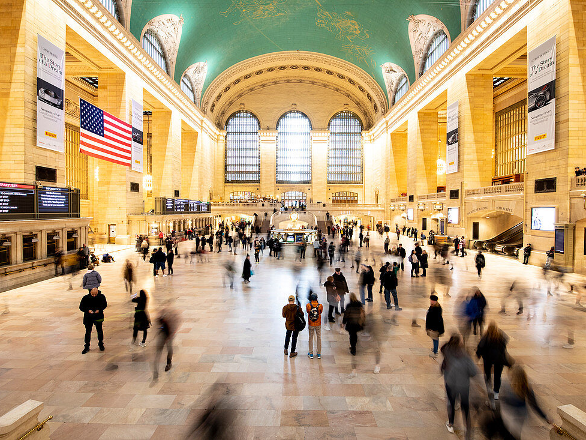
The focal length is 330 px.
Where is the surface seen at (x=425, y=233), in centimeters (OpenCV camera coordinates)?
(1199, 119, 2968)

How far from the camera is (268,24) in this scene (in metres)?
33.7

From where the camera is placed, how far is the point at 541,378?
16.2 ft

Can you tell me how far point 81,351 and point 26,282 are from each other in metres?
7.43

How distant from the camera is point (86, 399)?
4.44m

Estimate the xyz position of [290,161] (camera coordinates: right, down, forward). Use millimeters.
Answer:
(-450, -9203, 51635)

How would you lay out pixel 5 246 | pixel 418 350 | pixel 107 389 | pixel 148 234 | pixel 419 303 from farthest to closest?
pixel 148 234, pixel 5 246, pixel 419 303, pixel 418 350, pixel 107 389

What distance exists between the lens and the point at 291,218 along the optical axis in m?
28.1

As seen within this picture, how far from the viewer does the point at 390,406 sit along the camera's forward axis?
4272 mm

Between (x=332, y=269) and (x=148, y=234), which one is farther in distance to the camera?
(x=148, y=234)

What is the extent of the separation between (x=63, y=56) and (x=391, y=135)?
32.9 m

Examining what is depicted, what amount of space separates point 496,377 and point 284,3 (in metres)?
33.8

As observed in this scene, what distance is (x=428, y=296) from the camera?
381 inches

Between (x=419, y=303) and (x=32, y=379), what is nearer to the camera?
(x=32, y=379)

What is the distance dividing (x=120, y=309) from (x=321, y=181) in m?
43.7

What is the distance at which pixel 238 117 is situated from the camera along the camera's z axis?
166 feet

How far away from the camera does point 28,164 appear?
13.8 meters

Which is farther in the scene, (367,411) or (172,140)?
(172,140)

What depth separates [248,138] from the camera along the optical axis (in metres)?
51.1

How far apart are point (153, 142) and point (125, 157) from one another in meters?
10.8

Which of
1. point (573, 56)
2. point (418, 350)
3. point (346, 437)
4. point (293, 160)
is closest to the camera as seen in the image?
point (346, 437)

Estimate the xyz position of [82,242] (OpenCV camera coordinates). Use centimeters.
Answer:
(-930, 98, 1473)

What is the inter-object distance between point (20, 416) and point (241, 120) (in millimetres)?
51231
